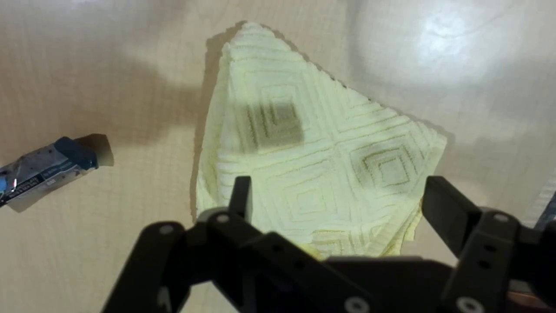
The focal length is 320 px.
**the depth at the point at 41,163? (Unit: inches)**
approx. 12.3 inches

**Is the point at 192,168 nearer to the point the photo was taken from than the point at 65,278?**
yes

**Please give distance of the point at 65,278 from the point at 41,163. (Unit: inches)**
approx. 6.6 inches

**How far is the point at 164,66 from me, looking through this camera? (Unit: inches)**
approx. 11.5 inches

